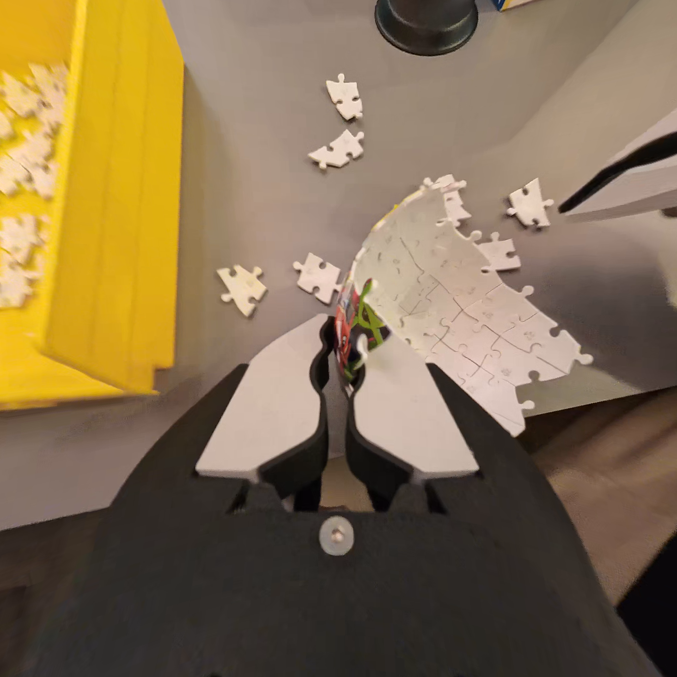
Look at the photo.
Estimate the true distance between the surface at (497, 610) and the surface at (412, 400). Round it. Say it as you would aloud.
four centimetres
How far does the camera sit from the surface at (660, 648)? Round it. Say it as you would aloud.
fifteen centimetres
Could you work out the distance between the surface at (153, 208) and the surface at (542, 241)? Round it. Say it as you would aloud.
twenty-seven centimetres
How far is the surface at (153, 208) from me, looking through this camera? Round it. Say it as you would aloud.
eighteen centimetres
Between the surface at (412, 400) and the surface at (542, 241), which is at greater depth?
the surface at (542, 241)
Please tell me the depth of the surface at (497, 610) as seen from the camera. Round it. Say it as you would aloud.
four centimetres
